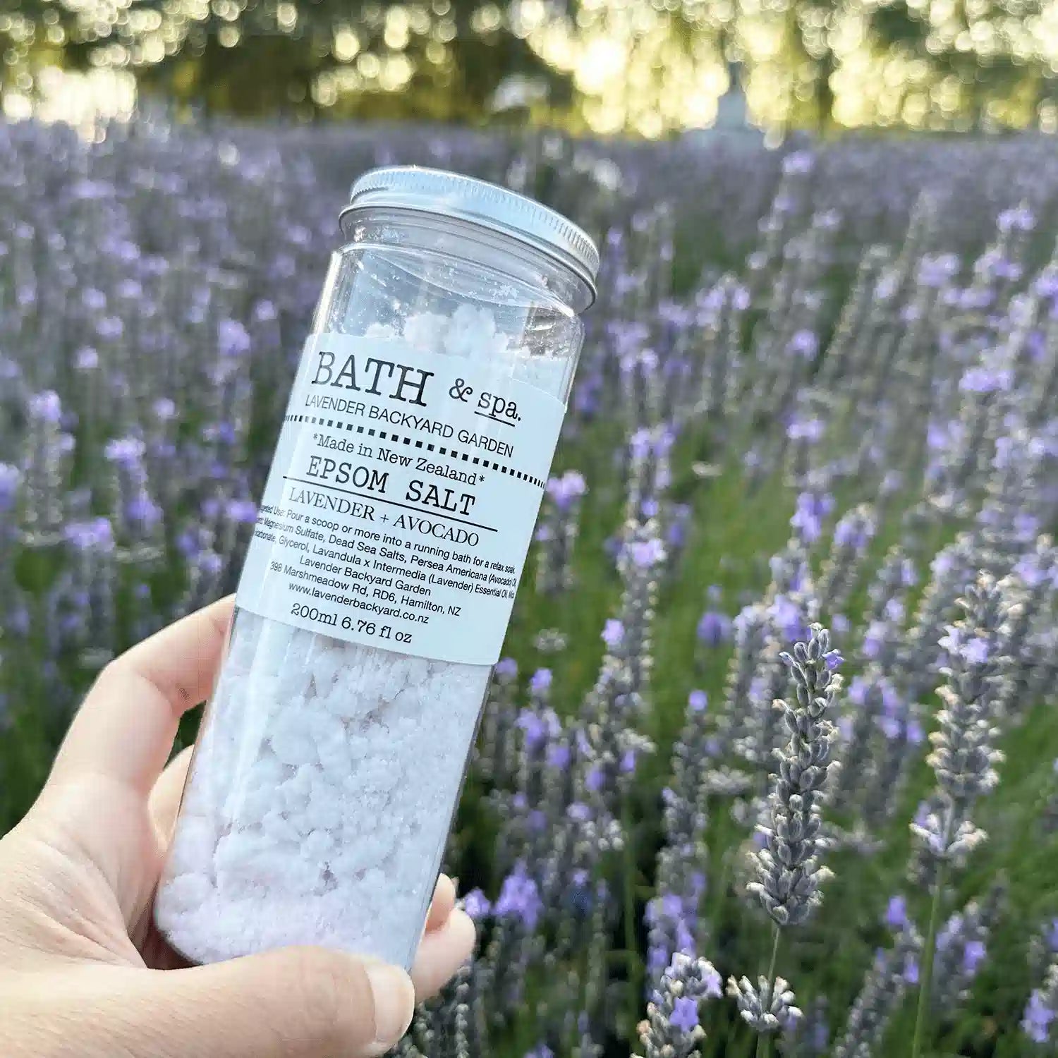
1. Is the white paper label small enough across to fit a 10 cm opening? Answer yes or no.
Yes.
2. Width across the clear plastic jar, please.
4.8 cm.
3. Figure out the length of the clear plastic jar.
14.4 cm.
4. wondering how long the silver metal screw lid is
4.6 cm.
